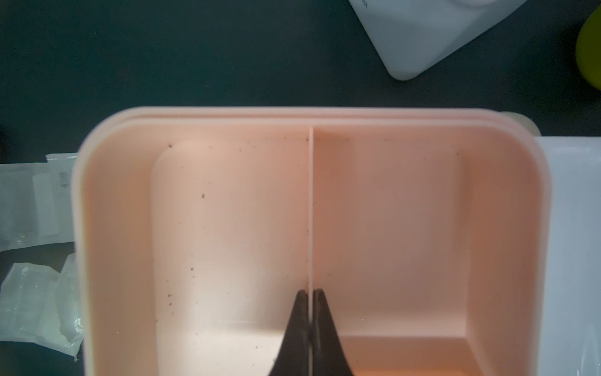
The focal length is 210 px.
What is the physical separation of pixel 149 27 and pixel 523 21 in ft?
1.450

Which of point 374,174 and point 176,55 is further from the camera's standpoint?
point 176,55

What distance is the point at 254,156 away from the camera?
0.104m

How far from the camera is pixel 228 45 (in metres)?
0.257

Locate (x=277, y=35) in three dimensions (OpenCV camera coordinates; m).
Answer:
(-0.035, -0.167, 0.254)

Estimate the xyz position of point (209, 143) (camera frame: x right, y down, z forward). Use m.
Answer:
(-0.047, -0.019, 0.102)

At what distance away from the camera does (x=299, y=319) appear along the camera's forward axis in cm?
7.6

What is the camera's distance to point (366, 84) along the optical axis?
25.0cm

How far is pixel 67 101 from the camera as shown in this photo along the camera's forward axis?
27.2 centimetres

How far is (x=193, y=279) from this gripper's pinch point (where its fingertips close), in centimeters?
6.3

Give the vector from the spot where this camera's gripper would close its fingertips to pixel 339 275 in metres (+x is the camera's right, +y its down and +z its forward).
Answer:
(0.019, -0.001, 0.027)

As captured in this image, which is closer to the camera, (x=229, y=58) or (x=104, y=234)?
(x=104, y=234)

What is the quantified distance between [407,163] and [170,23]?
1.051 feet

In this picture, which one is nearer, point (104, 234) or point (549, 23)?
point (104, 234)

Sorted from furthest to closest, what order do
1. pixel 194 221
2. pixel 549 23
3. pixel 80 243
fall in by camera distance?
1. pixel 549 23
2. pixel 194 221
3. pixel 80 243

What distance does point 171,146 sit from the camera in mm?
102

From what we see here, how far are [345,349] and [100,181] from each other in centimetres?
14.3

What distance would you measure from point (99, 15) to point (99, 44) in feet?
0.108

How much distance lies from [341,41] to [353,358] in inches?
11.12

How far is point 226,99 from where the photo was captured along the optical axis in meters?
0.260

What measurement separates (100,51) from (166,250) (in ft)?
1.021

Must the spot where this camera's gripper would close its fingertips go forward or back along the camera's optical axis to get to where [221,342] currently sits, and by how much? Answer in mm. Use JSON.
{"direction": "forward", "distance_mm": 28}

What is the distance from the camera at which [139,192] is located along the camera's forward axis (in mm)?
98

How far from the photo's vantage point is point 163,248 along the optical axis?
10.8cm

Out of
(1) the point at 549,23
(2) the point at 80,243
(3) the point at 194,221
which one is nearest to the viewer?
(2) the point at 80,243

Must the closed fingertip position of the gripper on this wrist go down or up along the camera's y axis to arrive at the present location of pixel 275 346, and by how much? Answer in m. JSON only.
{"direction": "down", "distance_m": 0.039}

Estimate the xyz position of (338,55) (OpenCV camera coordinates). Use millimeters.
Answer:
(39, -143, 251)
